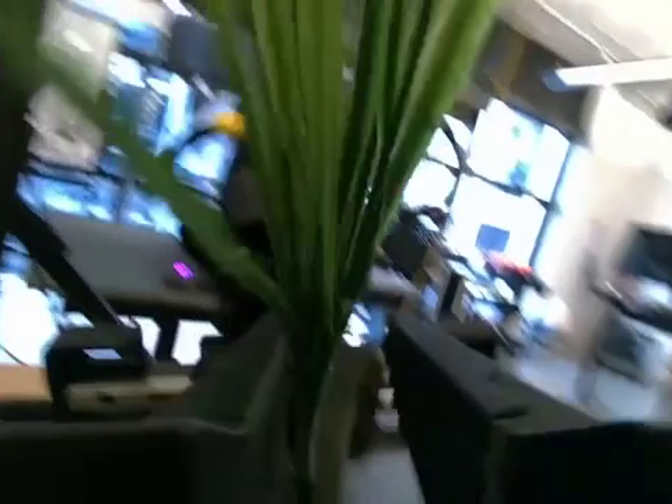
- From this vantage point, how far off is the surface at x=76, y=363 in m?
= 0.18
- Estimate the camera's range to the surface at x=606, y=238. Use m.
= 4.54
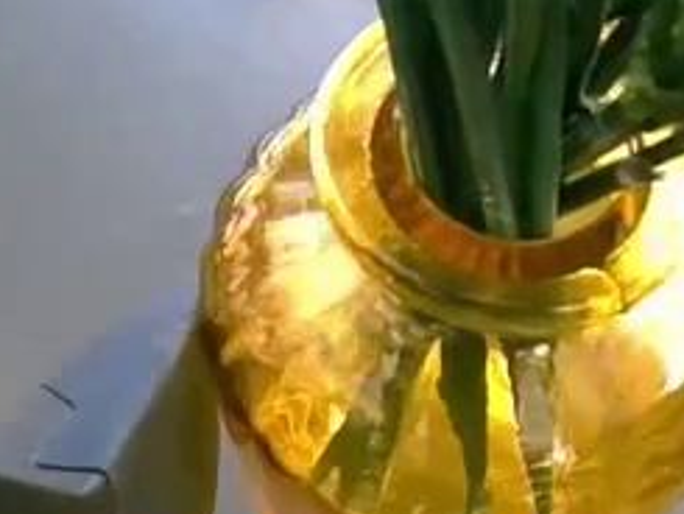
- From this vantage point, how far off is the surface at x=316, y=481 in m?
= 0.09
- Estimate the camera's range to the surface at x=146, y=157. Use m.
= 0.27
